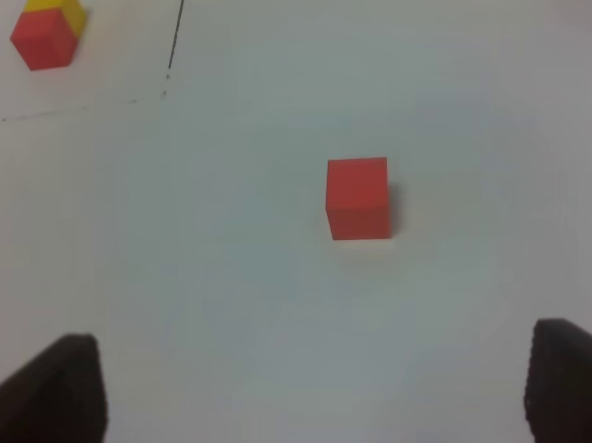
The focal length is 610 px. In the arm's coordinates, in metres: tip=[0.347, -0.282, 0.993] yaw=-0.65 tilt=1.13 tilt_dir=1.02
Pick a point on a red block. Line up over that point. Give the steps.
Red block: pixel (358, 199)
Going straight down, the gripper lands: below the image
Offset right in the image ≈ 0.012 m
Offset up in the image ≈ 0.204 m
Image right, in the arm's axes = (cos(yaw), sin(yaw)) = (cos(-0.65), sin(-0.65)) = (0.796, -0.605)
Image up, in the arm's axes = (-sin(yaw), cos(yaw)) = (0.605, 0.796)
Move = offset right × image right + offset up × image up = 0.012 × (0.796, -0.605) + 0.204 × (0.605, 0.796) = (0.133, 0.155) m
New position = tip + move = (0.347, -0.282) + (0.133, 0.155) = (0.480, -0.127) m
Length of the move = √(0.133² + 0.155²) = 0.204 m
Lined up before moving (within 0.02 m)? 0.204 ≥ 0.02, so no
